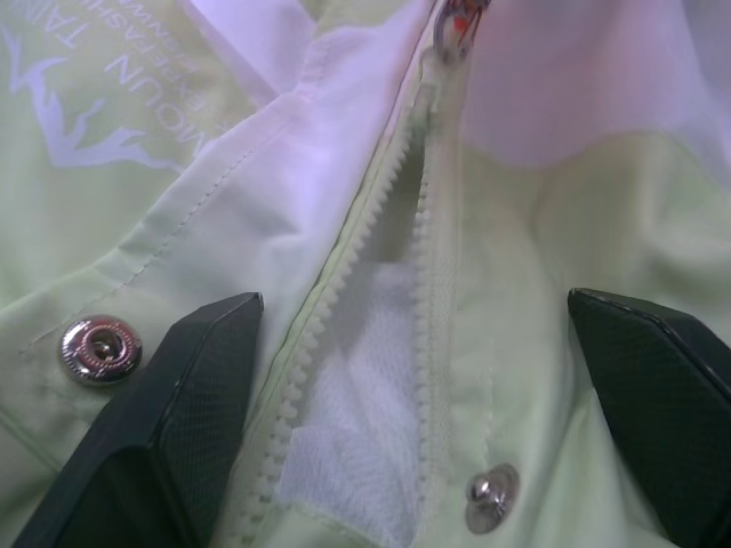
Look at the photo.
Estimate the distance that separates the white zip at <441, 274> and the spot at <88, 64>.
Straight line: 0.117m.
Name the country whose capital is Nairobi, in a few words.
Kenya, in East Africa
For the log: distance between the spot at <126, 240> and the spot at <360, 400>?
Best guess: 0.063m.
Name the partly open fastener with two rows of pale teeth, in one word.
Zip
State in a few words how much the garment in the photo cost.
Can't tell its price from the photo
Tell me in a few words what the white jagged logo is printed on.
On pale green fabric
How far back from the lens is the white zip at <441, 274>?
Looks like 0.100m.
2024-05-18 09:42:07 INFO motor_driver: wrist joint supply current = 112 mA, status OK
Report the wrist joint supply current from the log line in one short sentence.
The wrist joint supply current is 112 mA.
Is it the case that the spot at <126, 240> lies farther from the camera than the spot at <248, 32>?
Nope.
